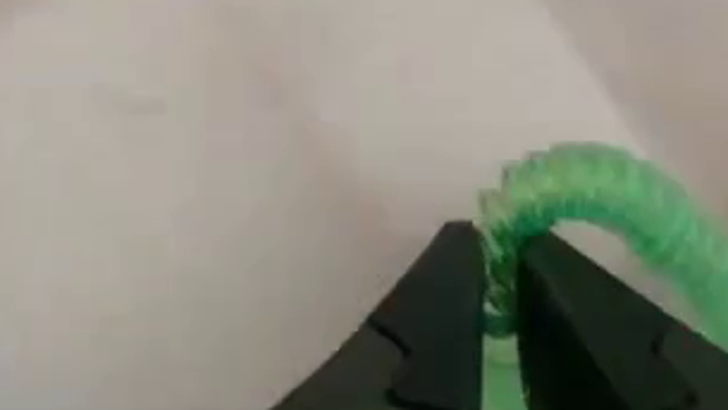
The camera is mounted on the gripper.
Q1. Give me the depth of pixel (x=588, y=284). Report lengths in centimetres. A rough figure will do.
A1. 8cm

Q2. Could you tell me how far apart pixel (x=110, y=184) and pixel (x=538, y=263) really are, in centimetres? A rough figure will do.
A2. 8cm

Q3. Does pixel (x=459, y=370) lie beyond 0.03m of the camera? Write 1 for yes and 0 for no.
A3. 1

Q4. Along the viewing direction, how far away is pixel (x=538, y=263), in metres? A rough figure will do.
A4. 0.09m

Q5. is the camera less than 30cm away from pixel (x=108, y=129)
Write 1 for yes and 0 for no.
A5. 1

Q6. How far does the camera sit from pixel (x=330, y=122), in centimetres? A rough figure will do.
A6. 14cm

